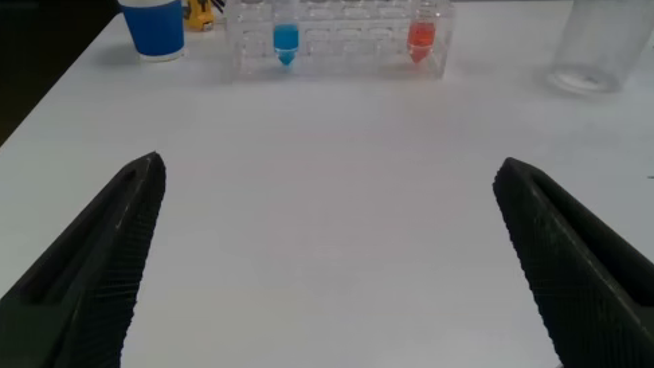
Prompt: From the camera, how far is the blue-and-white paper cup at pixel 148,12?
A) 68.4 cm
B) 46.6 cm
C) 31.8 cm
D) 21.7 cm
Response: B

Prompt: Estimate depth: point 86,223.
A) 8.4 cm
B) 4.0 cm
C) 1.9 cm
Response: A

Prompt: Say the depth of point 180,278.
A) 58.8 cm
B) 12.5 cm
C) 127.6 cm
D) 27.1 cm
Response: D

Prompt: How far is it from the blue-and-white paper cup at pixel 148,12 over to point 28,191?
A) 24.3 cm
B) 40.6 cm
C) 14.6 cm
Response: A

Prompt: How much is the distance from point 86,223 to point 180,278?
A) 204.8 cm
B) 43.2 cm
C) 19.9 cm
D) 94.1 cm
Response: C

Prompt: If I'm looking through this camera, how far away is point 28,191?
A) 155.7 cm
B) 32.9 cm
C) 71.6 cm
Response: B

